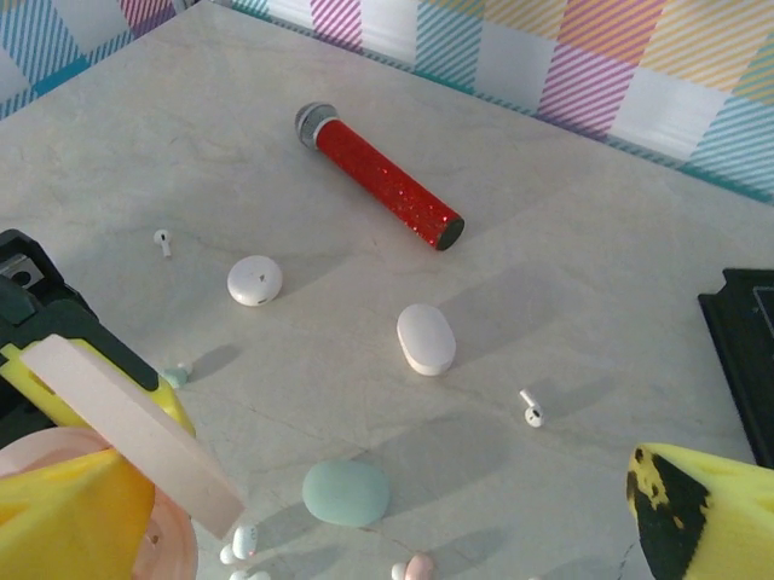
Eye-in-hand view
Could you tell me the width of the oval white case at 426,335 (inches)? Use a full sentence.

The oval white case at 426,335 has a width of 1.7 inches.

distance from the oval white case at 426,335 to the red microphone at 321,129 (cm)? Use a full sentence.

The distance of the oval white case at 426,335 from the red microphone at 321,129 is about 25.8 centimetres.

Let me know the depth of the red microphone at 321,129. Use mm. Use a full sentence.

From the viewpoint of this photo, the red microphone at 321,129 is 501 millimetres away.

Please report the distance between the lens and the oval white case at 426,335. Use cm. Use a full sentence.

The estimated depth of the oval white case at 426,335 from the camera is 38.2 centimetres.

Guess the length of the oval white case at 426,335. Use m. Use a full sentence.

Based on the photo, the length of the oval white case at 426,335 is estimated at 0.060 metres.

